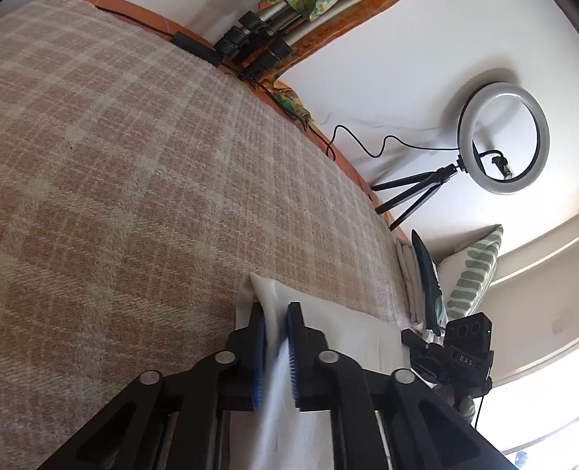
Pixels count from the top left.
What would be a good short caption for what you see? Robot gripper handling fabric near a ring light
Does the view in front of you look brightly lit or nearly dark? Brightly lit
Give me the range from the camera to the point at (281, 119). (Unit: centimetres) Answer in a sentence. I'd estimate 28.3 cm.
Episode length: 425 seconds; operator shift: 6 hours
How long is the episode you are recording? 425 seconds
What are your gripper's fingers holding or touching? They are at a piece of white cloth, which is bunched up between them.
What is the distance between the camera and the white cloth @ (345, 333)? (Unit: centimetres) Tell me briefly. Close to 15.8 cm.
